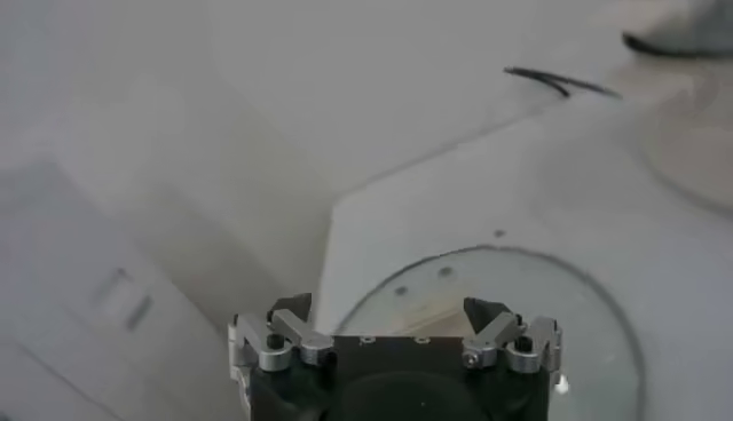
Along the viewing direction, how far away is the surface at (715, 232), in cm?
32.2
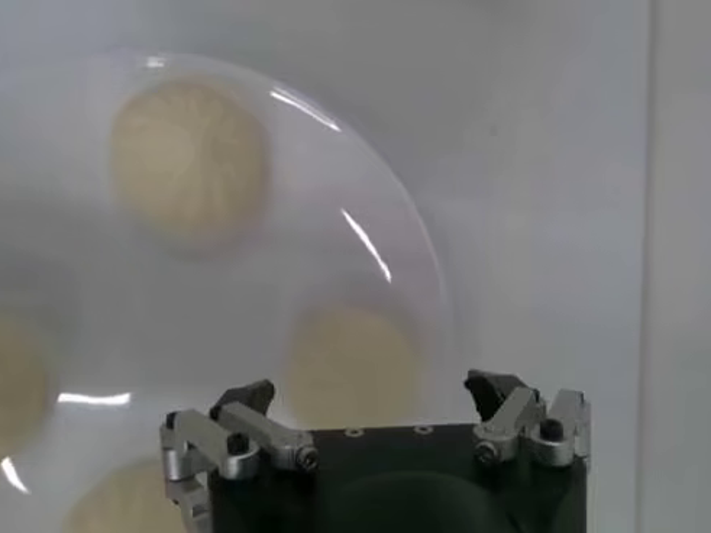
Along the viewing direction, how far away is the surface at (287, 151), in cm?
28.5
